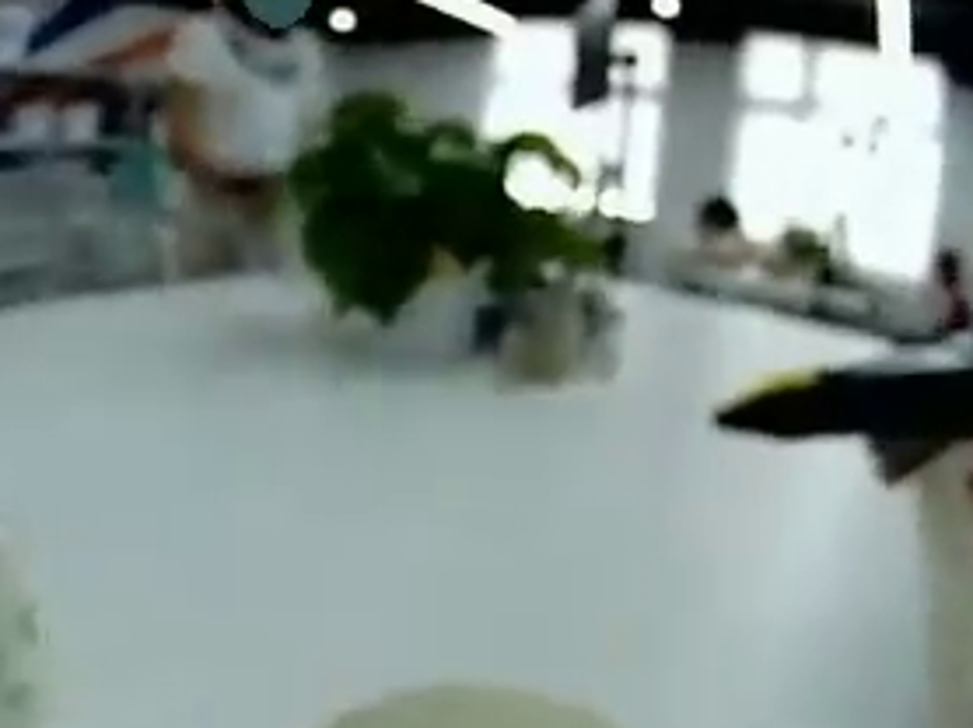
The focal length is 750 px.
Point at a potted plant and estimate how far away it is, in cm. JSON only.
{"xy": [407, 208], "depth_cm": 72.4}
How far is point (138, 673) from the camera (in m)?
0.298
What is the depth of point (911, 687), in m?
0.310
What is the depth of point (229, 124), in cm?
145.2
